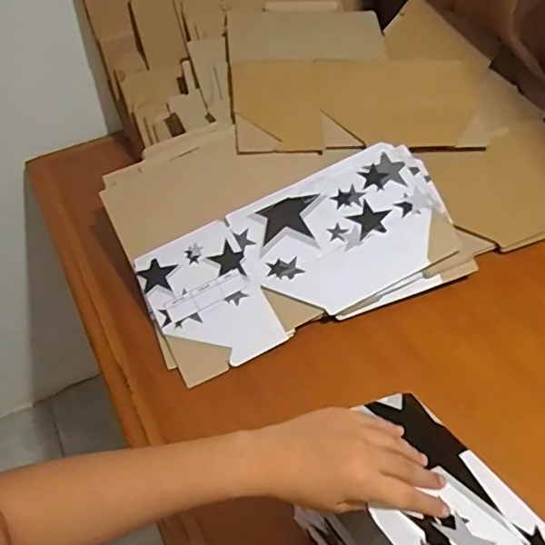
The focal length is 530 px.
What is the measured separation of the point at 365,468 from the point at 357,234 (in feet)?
1.359

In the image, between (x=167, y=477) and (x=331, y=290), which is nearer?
(x=167, y=477)

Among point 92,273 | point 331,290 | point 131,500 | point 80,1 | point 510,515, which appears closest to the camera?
point 131,500

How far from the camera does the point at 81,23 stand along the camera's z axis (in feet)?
3.056

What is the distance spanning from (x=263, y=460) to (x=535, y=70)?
84.4 centimetres

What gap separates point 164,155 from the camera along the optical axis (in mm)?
798

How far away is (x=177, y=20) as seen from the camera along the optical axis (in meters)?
0.895

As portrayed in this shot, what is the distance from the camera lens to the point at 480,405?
2.119 feet

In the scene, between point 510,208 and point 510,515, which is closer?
point 510,515

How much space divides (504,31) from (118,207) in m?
0.694

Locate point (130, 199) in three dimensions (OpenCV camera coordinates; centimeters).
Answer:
(-20.7, -10.7, 77.0)

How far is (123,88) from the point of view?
93.0cm

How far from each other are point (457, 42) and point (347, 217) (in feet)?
1.384

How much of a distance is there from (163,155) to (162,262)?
178 millimetres

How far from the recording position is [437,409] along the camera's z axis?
651mm

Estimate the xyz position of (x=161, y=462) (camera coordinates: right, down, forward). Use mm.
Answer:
(-79, 135, 376)

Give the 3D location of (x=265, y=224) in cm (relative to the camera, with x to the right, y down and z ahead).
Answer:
(-1.0, -6.7, 74.5)

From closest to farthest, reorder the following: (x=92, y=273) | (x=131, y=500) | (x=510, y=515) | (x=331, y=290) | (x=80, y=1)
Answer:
(x=131, y=500), (x=510, y=515), (x=331, y=290), (x=92, y=273), (x=80, y=1)

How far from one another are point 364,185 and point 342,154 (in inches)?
2.76

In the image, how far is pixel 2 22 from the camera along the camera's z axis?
964mm

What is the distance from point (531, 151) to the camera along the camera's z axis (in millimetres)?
849

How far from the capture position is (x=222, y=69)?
2.809 feet
